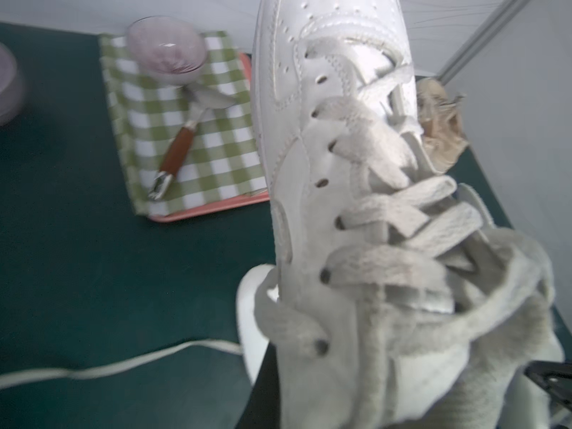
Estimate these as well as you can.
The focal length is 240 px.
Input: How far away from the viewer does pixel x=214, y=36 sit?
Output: 17.4 inches
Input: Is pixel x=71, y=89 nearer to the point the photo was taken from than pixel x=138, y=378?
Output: No
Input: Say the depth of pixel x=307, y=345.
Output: 2.4 inches
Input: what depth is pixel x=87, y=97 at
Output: 14.3 inches
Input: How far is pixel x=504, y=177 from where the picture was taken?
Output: 22.7 inches
